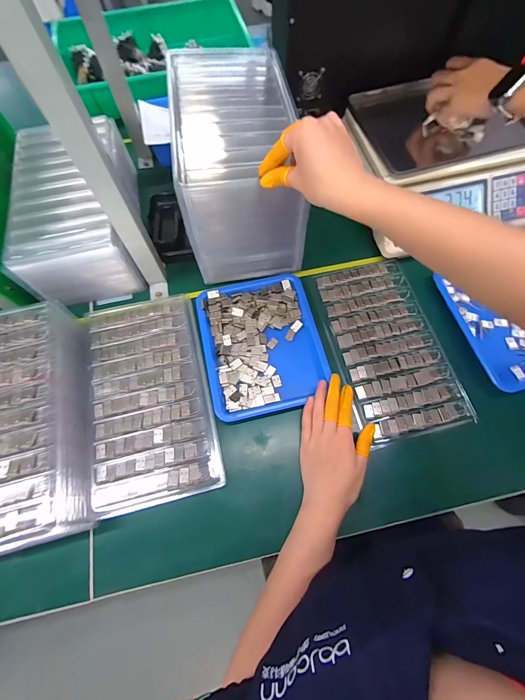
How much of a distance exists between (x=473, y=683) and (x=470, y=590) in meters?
0.06

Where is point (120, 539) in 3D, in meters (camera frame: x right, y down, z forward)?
(-0.185, 0.247, 0.398)

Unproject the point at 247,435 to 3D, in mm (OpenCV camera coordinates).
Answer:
(-22, 123, 439)

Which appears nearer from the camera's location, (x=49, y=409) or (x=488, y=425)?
(x=49, y=409)

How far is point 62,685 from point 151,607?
1.112 ft

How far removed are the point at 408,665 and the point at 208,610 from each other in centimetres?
127.1

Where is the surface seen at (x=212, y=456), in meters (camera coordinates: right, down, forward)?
(-0.067, 0.141, 0.407)

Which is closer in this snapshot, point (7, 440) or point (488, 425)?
point (7, 440)

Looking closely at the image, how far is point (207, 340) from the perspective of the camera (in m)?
0.47

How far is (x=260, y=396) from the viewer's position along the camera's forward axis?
1.460 feet

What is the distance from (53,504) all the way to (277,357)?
0.33 meters

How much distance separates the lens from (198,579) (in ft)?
3.72

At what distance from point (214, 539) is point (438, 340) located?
43.1 cm

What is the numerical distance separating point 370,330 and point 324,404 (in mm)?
153

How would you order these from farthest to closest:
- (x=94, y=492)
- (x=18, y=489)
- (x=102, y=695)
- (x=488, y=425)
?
(x=102, y=695)
(x=488, y=425)
(x=94, y=492)
(x=18, y=489)

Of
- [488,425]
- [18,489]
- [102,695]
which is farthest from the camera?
[102,695]

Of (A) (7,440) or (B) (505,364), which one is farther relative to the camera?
(B) (505,364)

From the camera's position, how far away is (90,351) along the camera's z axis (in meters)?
0.46

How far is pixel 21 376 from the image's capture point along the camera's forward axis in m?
0.39

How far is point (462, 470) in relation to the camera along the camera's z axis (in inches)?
16.73

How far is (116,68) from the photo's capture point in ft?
1.72

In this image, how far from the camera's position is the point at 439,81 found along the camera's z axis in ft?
1.57

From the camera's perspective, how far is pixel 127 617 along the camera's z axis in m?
1.00
